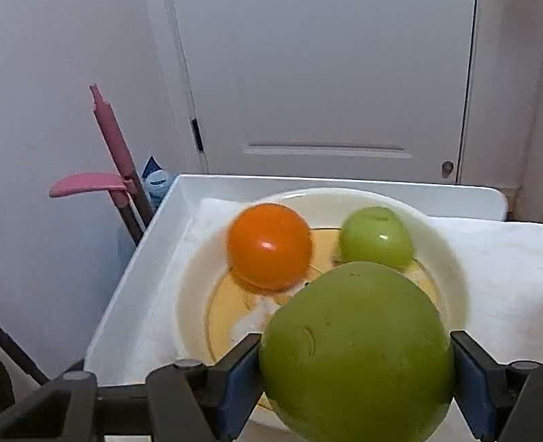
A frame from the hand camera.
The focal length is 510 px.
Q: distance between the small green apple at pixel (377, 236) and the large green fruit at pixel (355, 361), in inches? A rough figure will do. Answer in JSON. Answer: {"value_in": 9}
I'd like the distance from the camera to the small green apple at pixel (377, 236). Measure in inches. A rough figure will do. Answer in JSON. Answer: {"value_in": 13}
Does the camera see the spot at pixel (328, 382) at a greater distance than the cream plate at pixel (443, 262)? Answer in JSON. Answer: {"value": false}
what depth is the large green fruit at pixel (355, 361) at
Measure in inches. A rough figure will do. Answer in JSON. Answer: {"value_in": 4}
